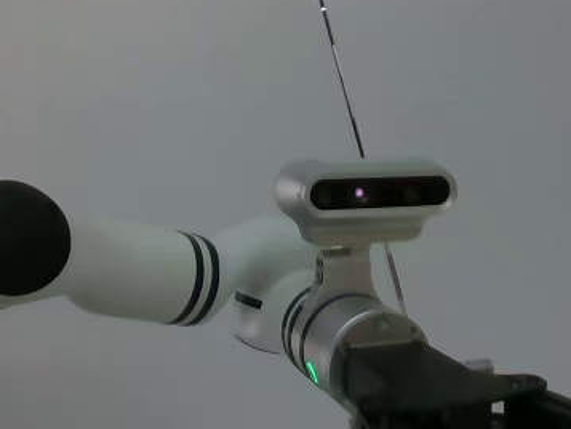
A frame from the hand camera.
Query: What's the distance from my viewpoint to the point at (283, 20)?
Result: 87.0 cm.
Query: What depth would a depth sensor at the camera report for the point at (210, 167)?
Result: 88.2 cm.
Query: Tell me if the point at (435, 146) is beyond 37 cm from the camera.
Result: Yes.
Query: depth from camera for the point at (480, 50)
Result: 87.2 cm.
